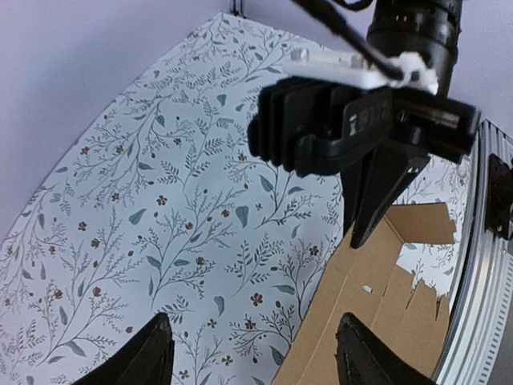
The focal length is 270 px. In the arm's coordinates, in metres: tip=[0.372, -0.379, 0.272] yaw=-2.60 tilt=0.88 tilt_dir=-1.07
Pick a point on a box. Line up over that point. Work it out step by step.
Box: pixel (419, 330)
Where the gripper would land: (247, 315)
Gap right in the picture ≈ 0.242 m
Gap up in the picture ≈ -0.044 m
Picture right, in the arm's axes = (cos(yaw), sin(yaw)) = (cos(-2.60), sin(-2.60)) = (-0.857, -0.516)
Picture up, in the arm's axes = (-sin(yaw), cos(yaw)) = (0.516, -0.857)
Move = gap right × picture right + gap up × picture up = 0.242 × (-0.857, -0.516) + (-0.044) × (0.516, -0.857) = (-0.230, -0.087) m
Target = tip + move = (0.372, -0.379) + (-0.230, -0.087) = (0.142, -0.466) m
Length of the move = √((-0.230)² + (-0.087)²) = 0.246 m
Already lined up (within 0.02 m)? 0.246 ≥ 0.02, so no
